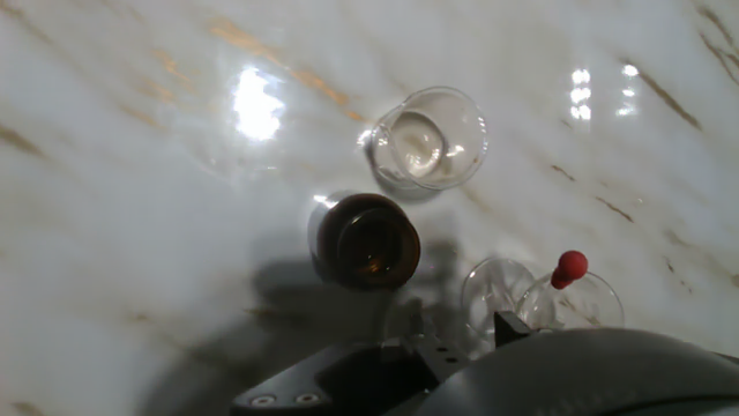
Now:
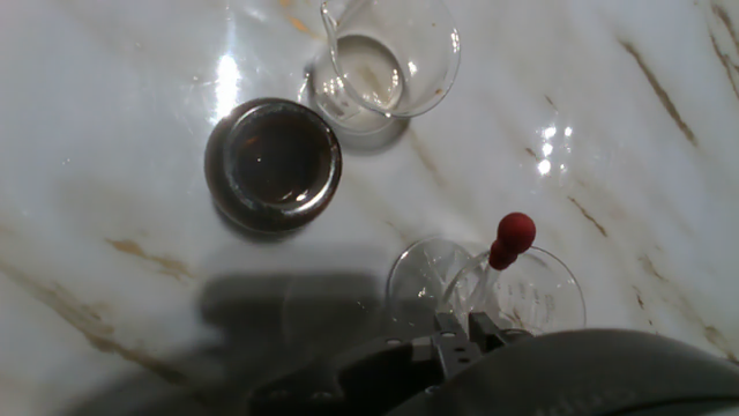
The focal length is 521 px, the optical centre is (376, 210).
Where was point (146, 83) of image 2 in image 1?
[253, 188]
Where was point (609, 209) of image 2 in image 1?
[632, 200]
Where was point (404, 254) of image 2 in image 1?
[472, 274]
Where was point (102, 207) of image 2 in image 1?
[241, 285]
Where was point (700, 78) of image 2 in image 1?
[695, 71]
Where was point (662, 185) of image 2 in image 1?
[675, 170]
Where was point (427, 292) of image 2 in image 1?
[492, 298]
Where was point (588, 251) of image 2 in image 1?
[619, 238]
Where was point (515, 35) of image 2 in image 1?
[527, 77]
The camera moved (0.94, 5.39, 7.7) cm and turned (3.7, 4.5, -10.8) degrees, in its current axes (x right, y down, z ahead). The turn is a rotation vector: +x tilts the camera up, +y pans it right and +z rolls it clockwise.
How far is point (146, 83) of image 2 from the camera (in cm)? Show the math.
In image 1: (253, 188)
Lens distortion: small
Corrected for the turn = (253, 188) rotated by (-3.7, -4.5, 10.8) degrees = (213, 194)
Shift in y = 194 - 83 = 111 px
Pixels from centre = 194 - 210 = -16 px
Depth = (focal length * move down - pixels from centre * move ahead) / shift = (521 * 5.39 - (-16) * 7.7) / 111 = (2808.19 - (-123.2)) / 111 = 2931.39 / 111 = 26.4 cm
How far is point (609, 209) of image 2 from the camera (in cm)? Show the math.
In image 1: (632, 200)
Lens distortion: small
Corrected for the turn = (632, 200) rotated by (-3.7, -4.5, 10.8) degrees = (578, 276)
Shift in y = 276 - 209 = 67 px
Pixels from centre = 276 - 210 = 66 px
Depth = (focal length * move down - pixels from centre * move ahead) / shift = (521 * 5.39 - 66 * 7.7) / 67 = (2808.19 - 508.2) / 67 = 2299.99 / 67 = 34.3 cm
